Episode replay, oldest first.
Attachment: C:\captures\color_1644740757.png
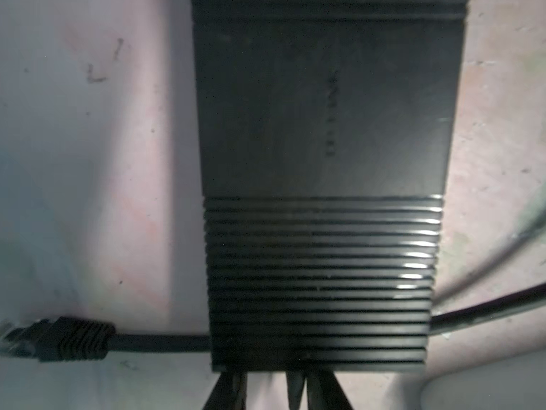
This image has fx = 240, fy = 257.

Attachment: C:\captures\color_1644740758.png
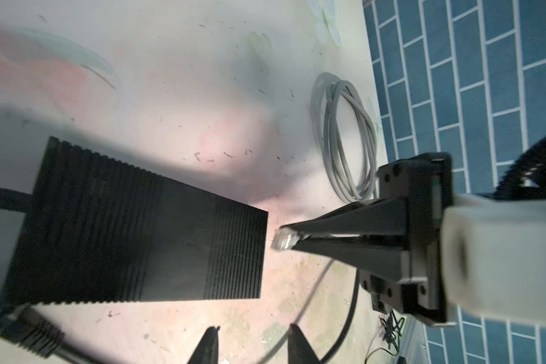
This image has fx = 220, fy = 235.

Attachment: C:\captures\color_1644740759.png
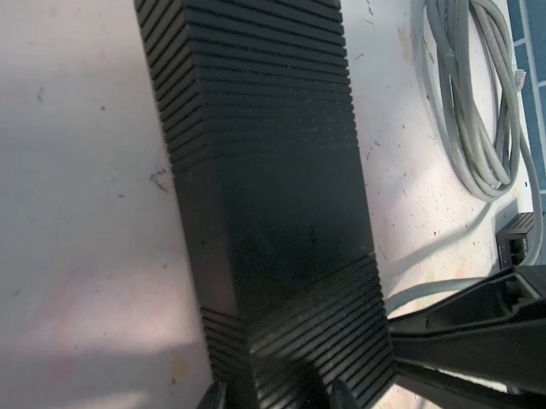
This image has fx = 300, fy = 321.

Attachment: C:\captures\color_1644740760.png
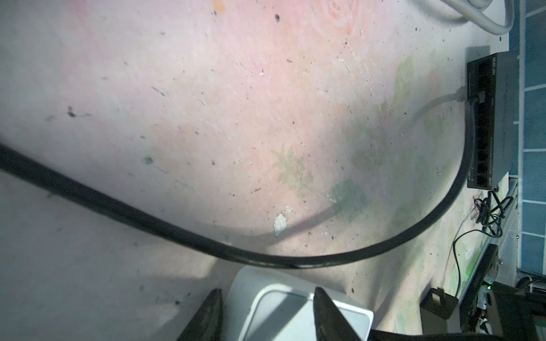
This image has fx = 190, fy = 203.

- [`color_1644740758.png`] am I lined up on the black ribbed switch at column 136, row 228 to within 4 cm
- No.
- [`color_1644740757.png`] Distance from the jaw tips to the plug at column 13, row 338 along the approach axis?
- 0.6 cm.
